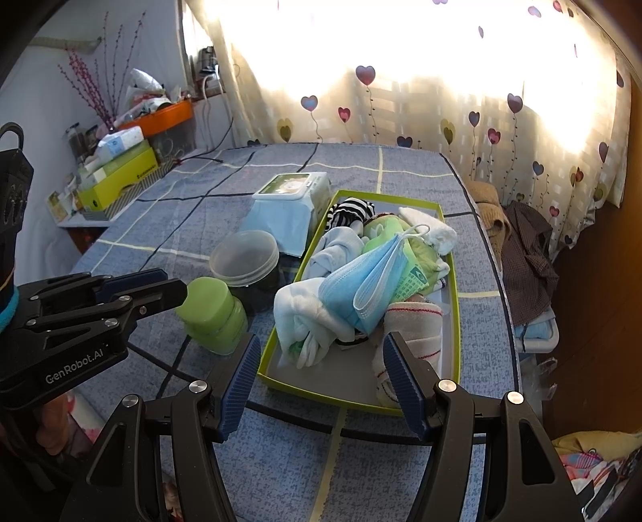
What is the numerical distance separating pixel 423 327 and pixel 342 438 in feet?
0.344

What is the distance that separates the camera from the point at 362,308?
0.170 metres

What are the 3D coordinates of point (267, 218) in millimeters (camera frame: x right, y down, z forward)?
(-60, -62, 271)

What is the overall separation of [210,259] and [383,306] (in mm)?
167

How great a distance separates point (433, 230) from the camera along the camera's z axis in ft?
0.794

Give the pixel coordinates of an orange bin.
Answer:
[161, 117]

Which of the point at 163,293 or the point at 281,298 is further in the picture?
the point at 281,298

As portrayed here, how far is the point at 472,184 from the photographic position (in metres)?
0.543

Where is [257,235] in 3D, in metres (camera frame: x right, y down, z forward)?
(-0.065, -0.039, 0.248)

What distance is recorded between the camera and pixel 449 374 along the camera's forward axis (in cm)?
16.7

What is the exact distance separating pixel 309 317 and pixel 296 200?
14.5cm

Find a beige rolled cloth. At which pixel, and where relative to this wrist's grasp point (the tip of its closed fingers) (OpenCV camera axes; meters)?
(413,321), offset (0.063, -0.003, 0.030)

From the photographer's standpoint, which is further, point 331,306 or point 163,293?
point 331,306

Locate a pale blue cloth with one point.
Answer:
(305, 317)

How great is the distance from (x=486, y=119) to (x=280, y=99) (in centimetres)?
59.8

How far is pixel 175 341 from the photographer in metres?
0.228

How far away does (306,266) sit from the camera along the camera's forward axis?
24.3 cm

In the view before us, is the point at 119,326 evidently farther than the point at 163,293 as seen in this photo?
No

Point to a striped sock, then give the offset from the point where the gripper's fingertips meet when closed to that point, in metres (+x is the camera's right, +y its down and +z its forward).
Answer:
(349, 211), offset (0.032, -0.106, 0.141)

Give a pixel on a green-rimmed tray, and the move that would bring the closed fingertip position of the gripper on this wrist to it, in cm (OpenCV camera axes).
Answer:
(456, 321), offset (11.9, 0.6, 6.1)

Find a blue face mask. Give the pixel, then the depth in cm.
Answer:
[361, 281], 18.9 cm

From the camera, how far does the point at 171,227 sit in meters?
0.387

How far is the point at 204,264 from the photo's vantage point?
0.308 metres
